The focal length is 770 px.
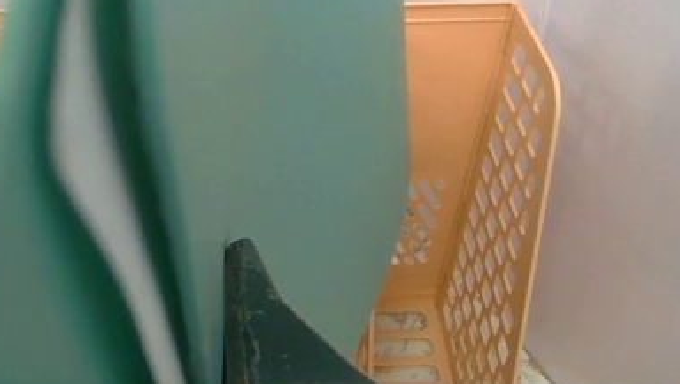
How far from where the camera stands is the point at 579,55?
45.8cm

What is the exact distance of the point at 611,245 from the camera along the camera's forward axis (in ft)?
1.602

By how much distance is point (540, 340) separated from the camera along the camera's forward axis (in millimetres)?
588

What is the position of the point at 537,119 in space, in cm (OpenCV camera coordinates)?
(10.0, -3.8, 41.5)

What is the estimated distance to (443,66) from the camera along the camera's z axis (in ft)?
1.535

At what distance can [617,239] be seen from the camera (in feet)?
1.583

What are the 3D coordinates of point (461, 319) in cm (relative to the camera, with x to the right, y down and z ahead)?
(8.2, 8.9, 56.3)

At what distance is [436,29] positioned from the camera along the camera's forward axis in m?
0.448

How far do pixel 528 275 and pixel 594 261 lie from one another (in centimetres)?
9.3

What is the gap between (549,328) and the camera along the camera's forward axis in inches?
22.58

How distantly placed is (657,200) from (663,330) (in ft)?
0.265

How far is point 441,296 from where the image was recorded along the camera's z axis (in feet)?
1.987

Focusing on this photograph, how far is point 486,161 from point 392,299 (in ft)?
0.543

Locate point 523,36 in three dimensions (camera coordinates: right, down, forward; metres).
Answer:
(0.097, -0.085, 0.430)

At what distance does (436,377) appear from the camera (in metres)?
0.577
